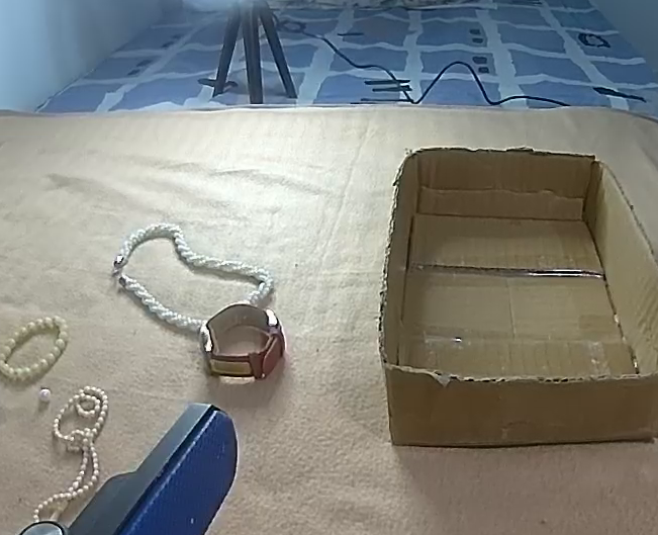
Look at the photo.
Check whether the distance from the camera to the surface at <644, 527> exceeds 500 mm. Return a boolean. -> false
Order the surface at <650, 291> and the surface at <281, 31> by distance to the camera: which is closest? -> the surface at <650, 291>
Please report the distance between the lens and the surface at <21, 264>. Roughly is fine. -> 528 mm
